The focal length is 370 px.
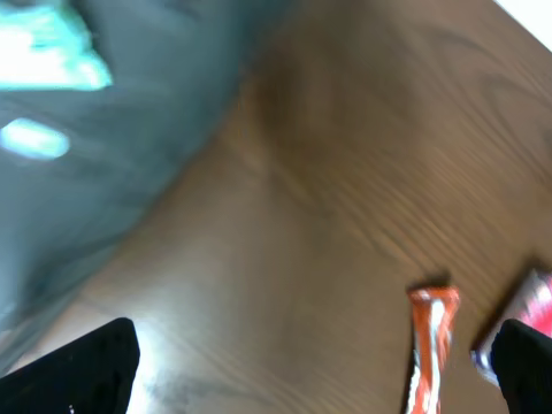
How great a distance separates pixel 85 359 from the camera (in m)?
0.081

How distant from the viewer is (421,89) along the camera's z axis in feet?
1.357

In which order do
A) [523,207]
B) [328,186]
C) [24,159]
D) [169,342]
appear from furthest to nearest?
[523,207], [328,186], [169,342], [24,159]

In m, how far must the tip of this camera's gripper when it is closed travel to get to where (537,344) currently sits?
0.051

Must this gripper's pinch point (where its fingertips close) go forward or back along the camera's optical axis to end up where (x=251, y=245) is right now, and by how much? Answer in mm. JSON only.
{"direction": "forward", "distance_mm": 277}

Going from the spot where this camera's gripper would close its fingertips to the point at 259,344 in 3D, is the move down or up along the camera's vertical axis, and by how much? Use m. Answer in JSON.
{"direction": "down", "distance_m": 0.099}

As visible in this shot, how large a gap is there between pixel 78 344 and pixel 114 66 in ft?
1.070

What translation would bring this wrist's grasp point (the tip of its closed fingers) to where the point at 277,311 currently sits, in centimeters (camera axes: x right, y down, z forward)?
(-0.6, 6.9, 27.6)

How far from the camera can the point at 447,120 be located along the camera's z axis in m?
0.415

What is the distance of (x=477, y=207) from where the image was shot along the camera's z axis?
41.2 centimetres

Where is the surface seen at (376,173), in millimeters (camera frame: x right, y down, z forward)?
(110, -37, 398)

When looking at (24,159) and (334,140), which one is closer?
(24,159)

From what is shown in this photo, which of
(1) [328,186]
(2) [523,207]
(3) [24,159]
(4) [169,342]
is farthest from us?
(2) [523,207]

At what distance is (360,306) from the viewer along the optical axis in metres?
0.383

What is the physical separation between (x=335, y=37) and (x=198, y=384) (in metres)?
0.380

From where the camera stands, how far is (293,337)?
37.0 cm

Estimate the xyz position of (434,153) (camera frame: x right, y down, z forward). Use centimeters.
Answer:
(18.0, -6.1, 41.0)

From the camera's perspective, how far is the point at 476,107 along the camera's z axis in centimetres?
42.3

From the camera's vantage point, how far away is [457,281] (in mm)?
401

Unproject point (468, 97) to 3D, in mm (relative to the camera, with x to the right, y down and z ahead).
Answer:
(229, -131, 422)

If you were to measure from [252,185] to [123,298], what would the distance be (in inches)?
6.16

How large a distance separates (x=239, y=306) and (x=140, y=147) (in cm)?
17.5

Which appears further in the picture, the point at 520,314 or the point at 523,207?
the point at 523,207

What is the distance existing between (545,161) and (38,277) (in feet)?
1.824

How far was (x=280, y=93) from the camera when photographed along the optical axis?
1.278ft

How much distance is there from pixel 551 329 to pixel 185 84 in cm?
44.2

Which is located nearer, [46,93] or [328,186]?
[46,93]
